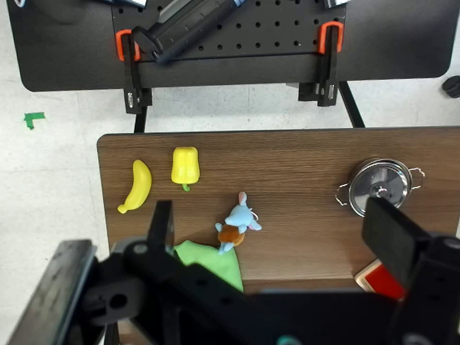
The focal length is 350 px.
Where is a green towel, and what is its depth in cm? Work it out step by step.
Pixel: (194, 253)
Opposite edges: (180, 243), (240, 271)
Span in pixels = √((240 − 180)² + (271 − 243)²) = 66 px
Real span ≈ 12.2 cm
Depth = focal length × real span ÷ span in pixels = 350 × 12.2 ÷ 66 = 64.7 cm
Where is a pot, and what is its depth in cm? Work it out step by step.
Pixel: (380, 178)
Opposite edges: (354, 211), (402, 163)
Span in pixels = √((402 − 354)² + (211 − 163)²) = 68 px
Real span ≈ 10.6 cm
Depth = focal length × real span ÷ span in pixels = 350 × 10.6 ÷ 68 = 54.6 cm
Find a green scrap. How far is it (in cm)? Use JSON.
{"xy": [32, 115], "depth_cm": 125.5}
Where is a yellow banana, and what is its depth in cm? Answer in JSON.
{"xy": [141, 185], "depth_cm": 57.1}
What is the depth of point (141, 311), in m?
0.114
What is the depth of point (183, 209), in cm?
61.7
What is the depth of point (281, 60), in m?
0.478
